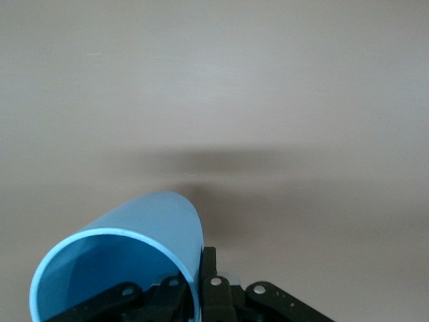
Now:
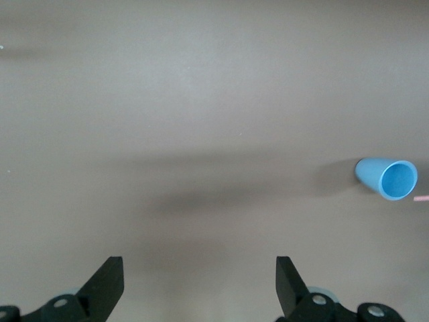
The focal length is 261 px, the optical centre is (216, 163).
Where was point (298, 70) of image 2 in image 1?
[302, 69]
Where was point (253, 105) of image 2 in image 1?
[217, 132]
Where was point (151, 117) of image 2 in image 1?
[34, 150]
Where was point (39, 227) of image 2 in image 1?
out of view
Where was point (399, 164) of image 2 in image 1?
out of view
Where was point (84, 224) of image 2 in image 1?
out of view
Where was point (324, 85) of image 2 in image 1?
[350, 99]
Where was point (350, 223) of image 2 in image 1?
out of view
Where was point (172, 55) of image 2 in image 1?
[65, 38]
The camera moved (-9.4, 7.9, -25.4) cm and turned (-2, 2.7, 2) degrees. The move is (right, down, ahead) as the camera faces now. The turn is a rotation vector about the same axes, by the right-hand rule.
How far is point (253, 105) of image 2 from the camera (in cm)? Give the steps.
In image 1: (217, 132)
Lens distortion: small
Corrected for the turn = (217, 132) rotated by (2, -2.7, -2) degrees = (203, 123)
Shift in x = 203 - 253 = -50 px
Pixels from centre = 203 - 216 = -13 px
Depth = (focal length · move right - pixels from centre · move ahead) / shift = (261 · (-9.4) - (-13) · (-25.4)) / (-50) = (-2453.4 - 330.2) / (-50) = -2783.6 / (-50) = 55.7 cm
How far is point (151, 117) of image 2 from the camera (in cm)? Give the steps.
In image 1: (34, 150)
Lens distortion: small
Corrected for the turn = (34, 150) rotated by (2, -2.7, -2) degrees = (14, 147)
Shift in x = 14 - 151 = -137 px
Pixels from centre = 14 - 216 = -202 px
Depth = (focal length · move right - pixels from centre · move ahead) / shift = (261 · (-9.4) - (-202) · (-25.4)) / (-137) = (-2453.4 - 5130.8) / (-137) = -7584.2 / (-137) = 55.4 cm
